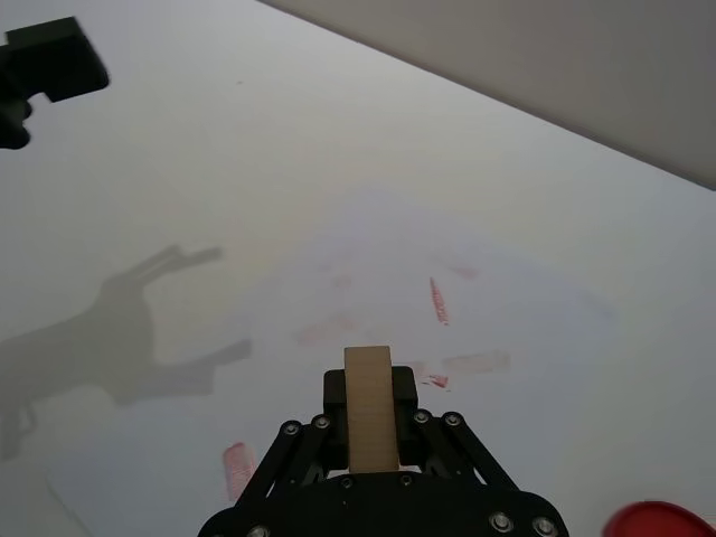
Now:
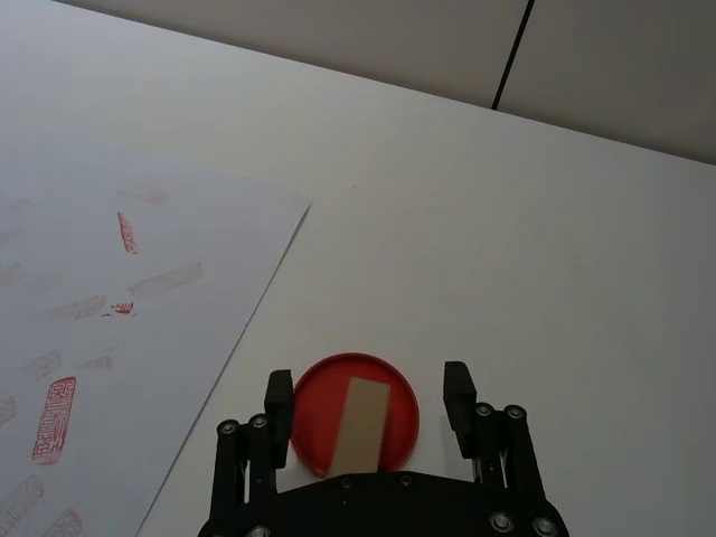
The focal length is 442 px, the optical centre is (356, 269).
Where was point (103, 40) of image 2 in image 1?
[410, 95]
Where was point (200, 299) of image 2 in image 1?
[509, 390]
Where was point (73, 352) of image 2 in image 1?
hidden
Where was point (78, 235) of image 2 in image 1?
[397, 294]
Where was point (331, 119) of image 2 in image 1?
[637, 216]
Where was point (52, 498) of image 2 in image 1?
out of view
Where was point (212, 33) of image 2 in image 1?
[510, 98]
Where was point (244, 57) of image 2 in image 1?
[542, 130]
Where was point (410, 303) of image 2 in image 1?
out of view
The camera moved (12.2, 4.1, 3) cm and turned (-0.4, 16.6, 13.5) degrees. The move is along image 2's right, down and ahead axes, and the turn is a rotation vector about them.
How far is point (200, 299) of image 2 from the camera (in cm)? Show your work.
Same point in image 1: (509, 390)
Lens distortion: small
Corrected for the turn = (509, 390) rotated by (0.4, -16.6, -13.5) degrees = (398, 357)
Shift in x = 398 - 200 = 198 px
Pixels from centre = 398 - 356 = 42 px
Depth = (focal length · move right - pixels from centre · move ahead) / shift = (442 · 12.2 - 42 · 3) / 198 = (5392.4 - 126) / 198 = 5266.4 / 198 = 26.6 cm
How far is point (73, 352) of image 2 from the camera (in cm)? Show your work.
Same point in image 1: hidden, so can't triangulate
Estimated depth ≈ 23.7 cm
